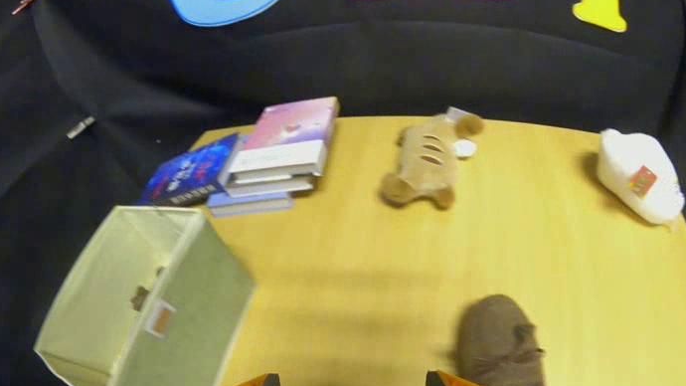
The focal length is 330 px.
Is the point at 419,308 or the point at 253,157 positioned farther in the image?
the point at 253,157

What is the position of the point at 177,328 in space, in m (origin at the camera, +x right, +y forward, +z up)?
(-0.182, 0.291, -0.159)

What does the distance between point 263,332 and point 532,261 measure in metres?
0.383

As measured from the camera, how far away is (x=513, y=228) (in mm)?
425

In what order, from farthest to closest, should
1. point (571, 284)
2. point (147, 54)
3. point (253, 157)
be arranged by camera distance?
point (147, 54) → point (253, 157) → point (571, 284)

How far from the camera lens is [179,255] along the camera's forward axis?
0.995 feet

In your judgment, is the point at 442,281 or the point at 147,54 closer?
the point at 442,281

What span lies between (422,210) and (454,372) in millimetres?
281

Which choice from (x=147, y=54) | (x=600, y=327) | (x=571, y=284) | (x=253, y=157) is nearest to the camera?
(x=600, y=327)

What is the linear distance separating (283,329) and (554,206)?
0.457m

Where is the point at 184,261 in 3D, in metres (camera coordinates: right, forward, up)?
(-0.169, 0.310, -0.076)

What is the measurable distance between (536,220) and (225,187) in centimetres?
52.0

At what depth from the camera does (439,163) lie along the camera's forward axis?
0.488 metres

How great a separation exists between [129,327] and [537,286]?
2.024 feet

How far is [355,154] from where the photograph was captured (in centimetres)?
66.0

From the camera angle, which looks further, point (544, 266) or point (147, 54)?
point (147, 54)

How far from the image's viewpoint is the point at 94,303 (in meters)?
0.359

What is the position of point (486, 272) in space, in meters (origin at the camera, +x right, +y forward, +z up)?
(0.187, 0.381, -0.111)

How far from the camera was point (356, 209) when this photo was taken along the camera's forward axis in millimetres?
532

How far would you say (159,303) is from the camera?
0.885ft

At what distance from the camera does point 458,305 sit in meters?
0.354

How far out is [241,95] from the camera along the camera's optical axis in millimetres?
854

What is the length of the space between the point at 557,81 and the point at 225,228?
811mm
